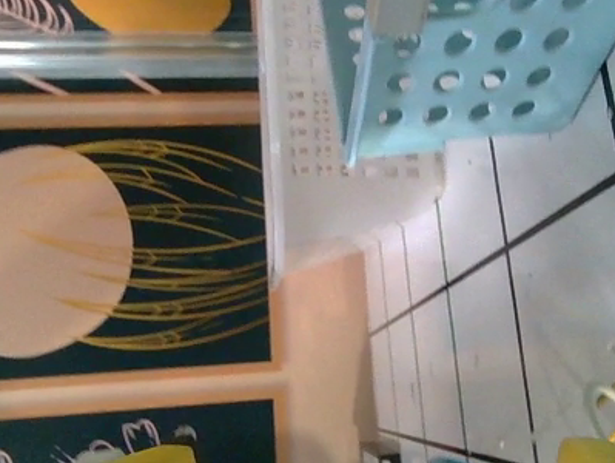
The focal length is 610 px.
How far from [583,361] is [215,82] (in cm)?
69.3

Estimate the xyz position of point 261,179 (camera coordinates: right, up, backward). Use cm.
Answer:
(-5.8, 6.6, -79.3)

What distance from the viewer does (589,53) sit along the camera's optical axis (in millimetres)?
184

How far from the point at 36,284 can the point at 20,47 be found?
0.298 meters

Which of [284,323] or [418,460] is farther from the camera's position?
[284,323]

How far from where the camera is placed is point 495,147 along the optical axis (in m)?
0.287

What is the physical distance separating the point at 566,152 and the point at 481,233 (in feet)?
0.317

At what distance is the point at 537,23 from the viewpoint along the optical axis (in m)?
0.171

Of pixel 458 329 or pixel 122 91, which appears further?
pixel 122 91

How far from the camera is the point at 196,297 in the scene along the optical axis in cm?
75.1

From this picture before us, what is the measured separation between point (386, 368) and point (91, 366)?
1.166ft

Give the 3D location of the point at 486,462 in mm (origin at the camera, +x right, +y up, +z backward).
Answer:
(96, -124, -315)

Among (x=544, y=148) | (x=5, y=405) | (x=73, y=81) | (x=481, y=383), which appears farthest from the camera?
(x=73, y=81)

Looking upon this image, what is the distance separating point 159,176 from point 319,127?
1.594 feet

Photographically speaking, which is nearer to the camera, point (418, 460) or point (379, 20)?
point (379, 20)

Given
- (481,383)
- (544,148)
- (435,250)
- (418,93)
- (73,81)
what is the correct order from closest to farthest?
1. (418,93)
2. (544,148)
3. (481,383)
4. (435,250)
5. (73,81)

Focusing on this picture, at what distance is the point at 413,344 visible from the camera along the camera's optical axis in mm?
466

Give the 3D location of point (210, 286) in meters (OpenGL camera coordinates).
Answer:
(-0.117, -0.067, -0.755)

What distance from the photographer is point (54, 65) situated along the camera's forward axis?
0.797 metres

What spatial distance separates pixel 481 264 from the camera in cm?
31.2

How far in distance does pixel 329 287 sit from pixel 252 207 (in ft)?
0.463

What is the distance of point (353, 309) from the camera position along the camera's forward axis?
0.753 meters

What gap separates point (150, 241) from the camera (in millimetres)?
765
